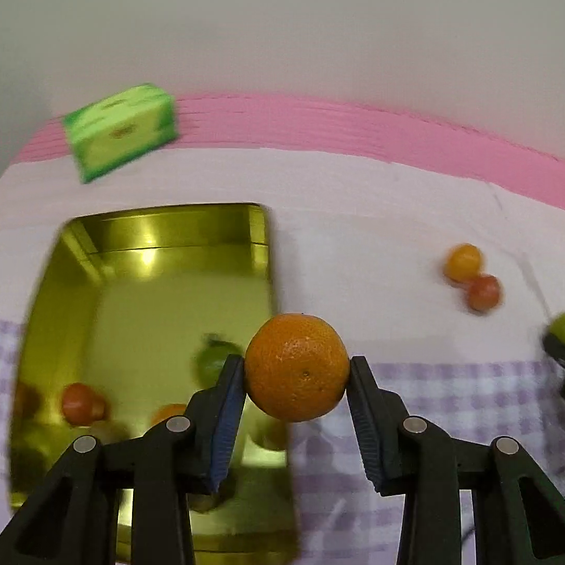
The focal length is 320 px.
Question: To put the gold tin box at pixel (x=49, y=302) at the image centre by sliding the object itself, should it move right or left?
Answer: right

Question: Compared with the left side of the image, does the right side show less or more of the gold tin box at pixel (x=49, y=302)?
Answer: less

